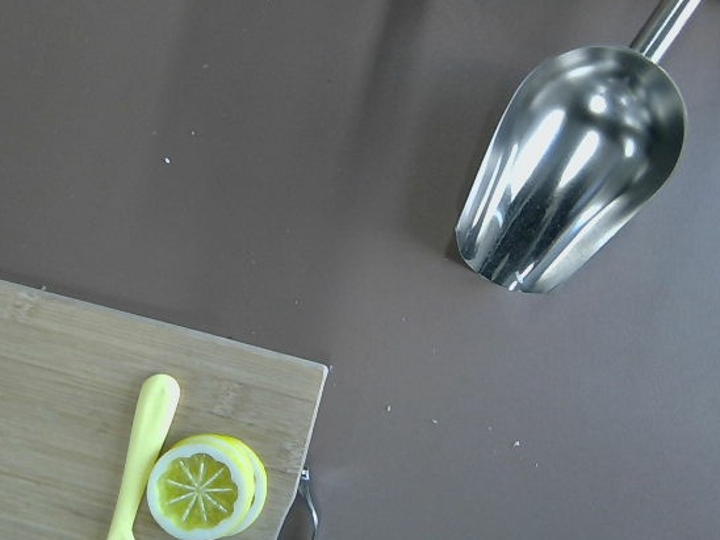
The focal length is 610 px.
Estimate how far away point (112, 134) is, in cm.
38.1
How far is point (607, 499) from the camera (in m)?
0.372
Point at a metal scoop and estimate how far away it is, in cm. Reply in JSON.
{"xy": [590, 132], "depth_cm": 35.1}
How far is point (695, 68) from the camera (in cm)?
37.5
